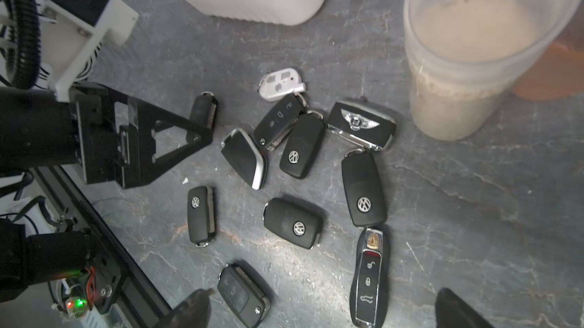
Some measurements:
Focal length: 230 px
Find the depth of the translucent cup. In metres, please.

0.115

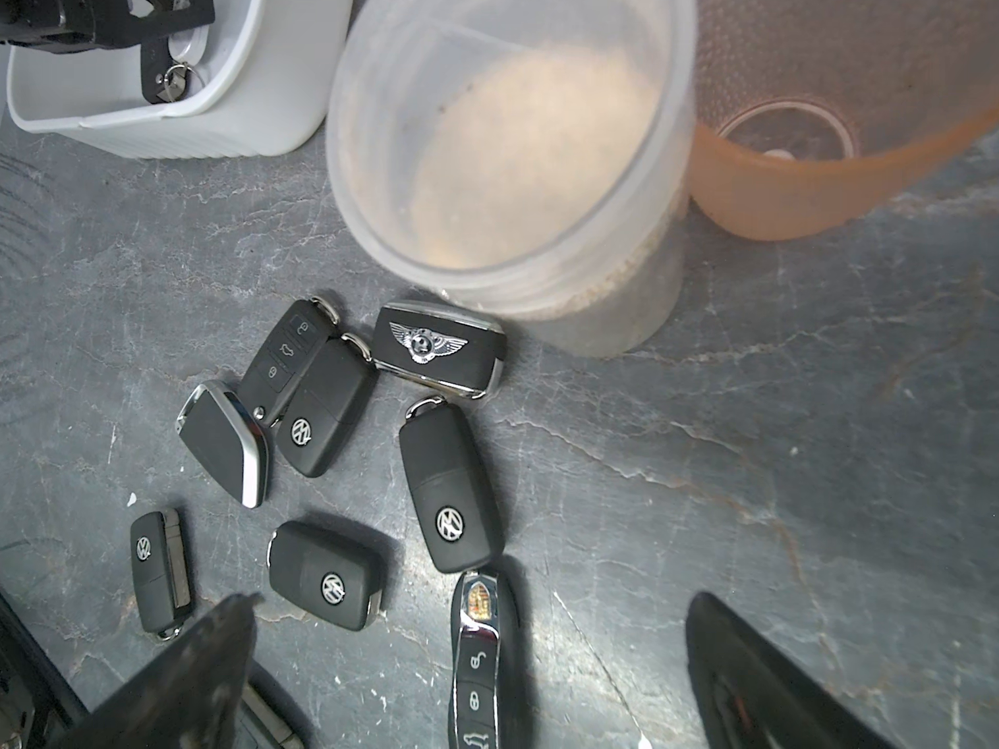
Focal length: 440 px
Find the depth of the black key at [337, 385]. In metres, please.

0.217

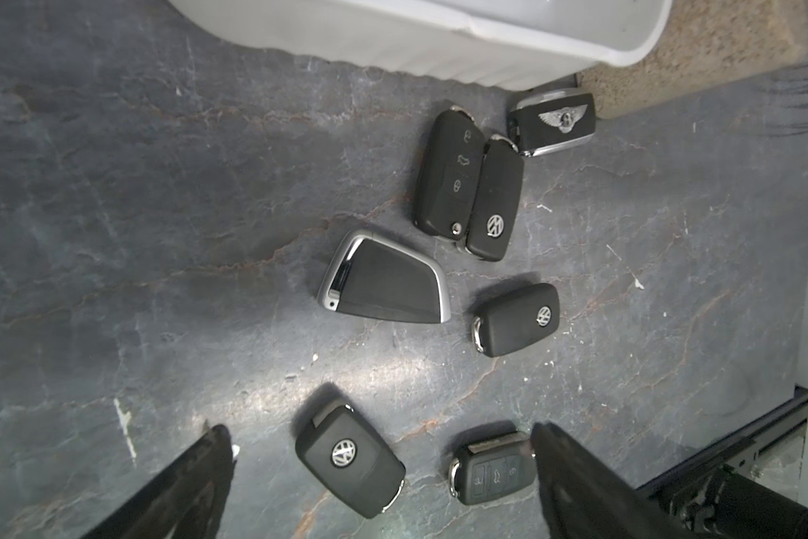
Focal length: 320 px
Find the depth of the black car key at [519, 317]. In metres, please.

0.200

